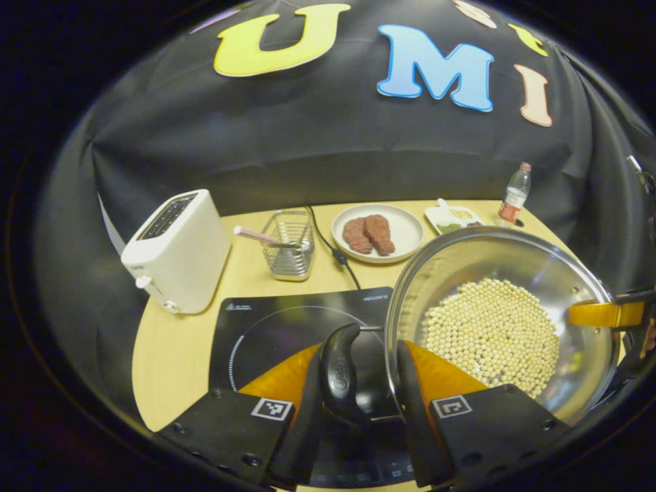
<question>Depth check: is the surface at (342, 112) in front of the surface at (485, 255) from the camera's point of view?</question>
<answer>No</answer>
